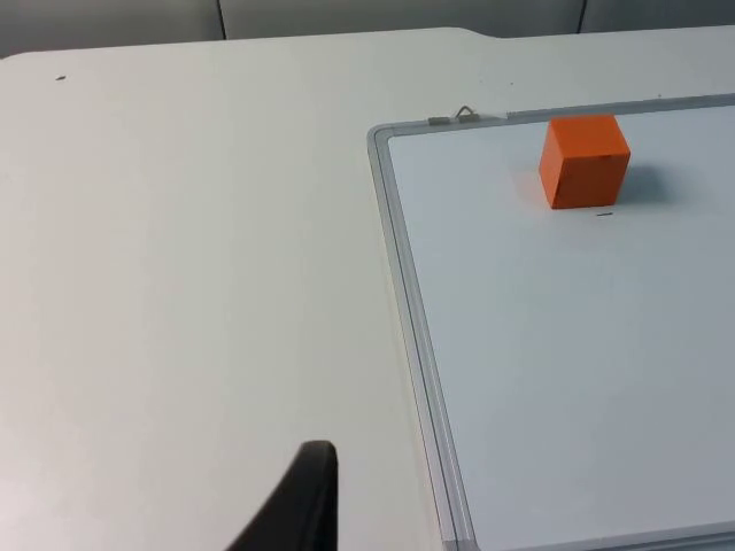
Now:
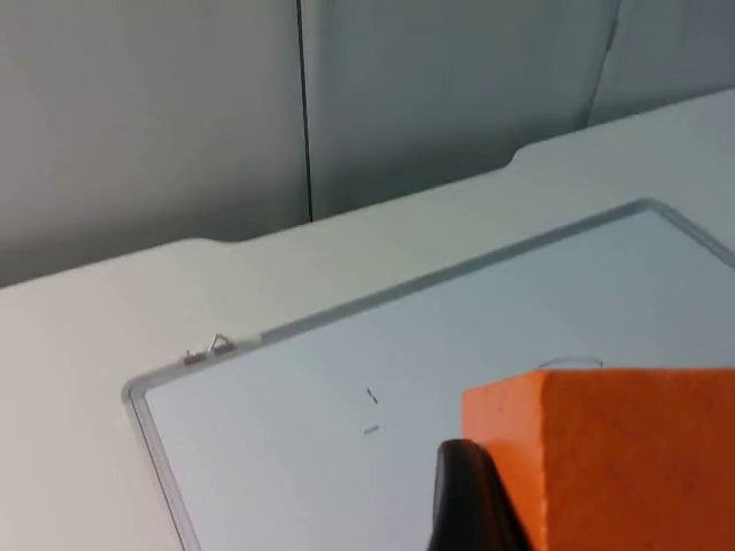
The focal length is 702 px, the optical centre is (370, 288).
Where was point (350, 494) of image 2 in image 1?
[571, 260]
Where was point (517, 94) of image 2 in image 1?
out of view
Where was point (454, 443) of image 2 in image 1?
on the gripper
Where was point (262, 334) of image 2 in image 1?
[509, 114]
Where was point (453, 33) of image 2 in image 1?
out of view
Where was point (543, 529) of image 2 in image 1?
out of view
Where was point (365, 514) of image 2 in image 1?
[582, 279]
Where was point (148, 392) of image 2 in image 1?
[392, 138]
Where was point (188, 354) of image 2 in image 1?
[435, 116]
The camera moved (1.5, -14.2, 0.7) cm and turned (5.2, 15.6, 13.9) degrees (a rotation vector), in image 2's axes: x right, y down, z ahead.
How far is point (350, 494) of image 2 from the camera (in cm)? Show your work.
Match in image 1: (571, 260)
Lens distortion: small
Without the rotation = (571, 260) rotated by (-5.2, -15.6, -13.9) degrees = (372, 300)
Parallax in y = 300 − 494 = -194 px
Pixels from centre = 300 − 288 = 12 px
Depth = (focal length × move down − pixels from centre × move ahead) / parallax = (702 × (-14.2) − 12 × 0.7) / (-194) = (-9968.4 − 8.4) / (-194) = -9976.8 / (-194) = 51.4 cm
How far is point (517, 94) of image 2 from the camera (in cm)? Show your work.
Match in image 1: out of view, so can't triangulate
Depth by eye ≈ 87.1 cm
